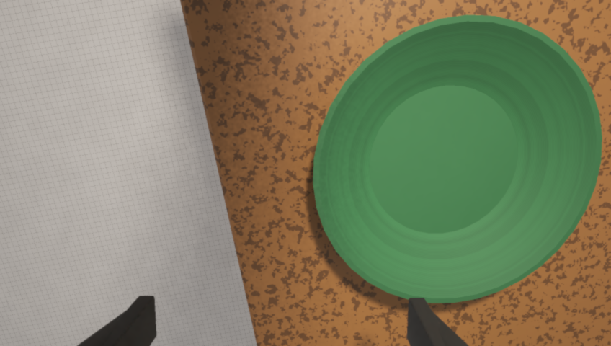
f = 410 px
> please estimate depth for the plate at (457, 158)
Around 23.5 cm.
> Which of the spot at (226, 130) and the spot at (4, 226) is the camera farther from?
Probably the spot at (4, 226).
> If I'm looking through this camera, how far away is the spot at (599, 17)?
The depth is 22.5 cm.
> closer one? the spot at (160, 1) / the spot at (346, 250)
The spot at (346, 250) is closer to the camera.
